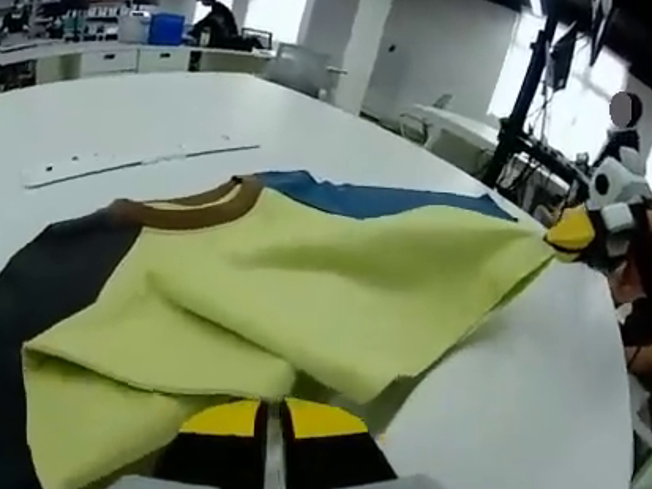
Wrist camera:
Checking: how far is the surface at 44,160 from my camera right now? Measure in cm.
24.9
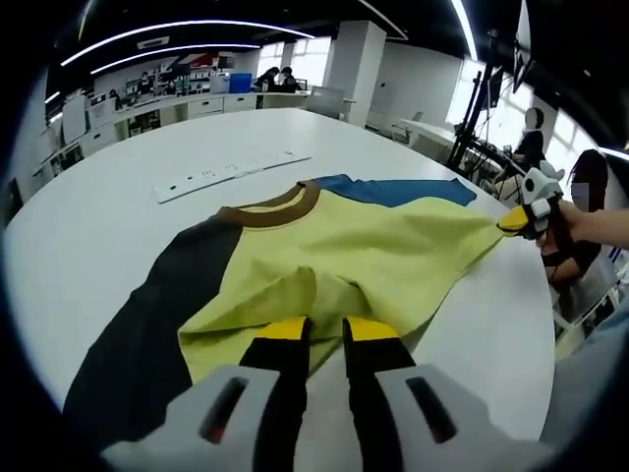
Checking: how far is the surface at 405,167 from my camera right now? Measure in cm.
45.8
